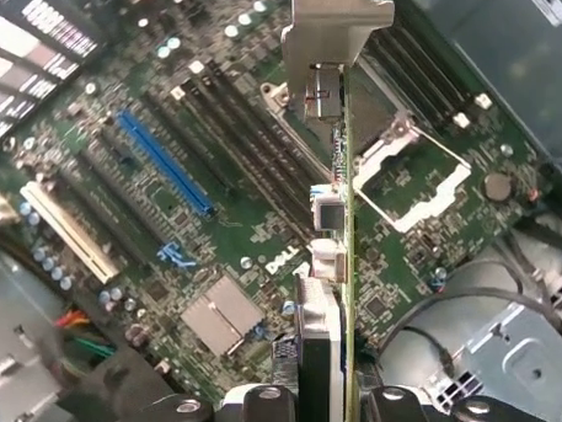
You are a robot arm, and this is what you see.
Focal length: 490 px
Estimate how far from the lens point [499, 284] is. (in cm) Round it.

roughly 36 cm

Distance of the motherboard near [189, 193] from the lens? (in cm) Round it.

roughly 34 cm

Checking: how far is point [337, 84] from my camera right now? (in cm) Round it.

roughly 14 cm

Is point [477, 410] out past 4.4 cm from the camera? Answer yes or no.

yes

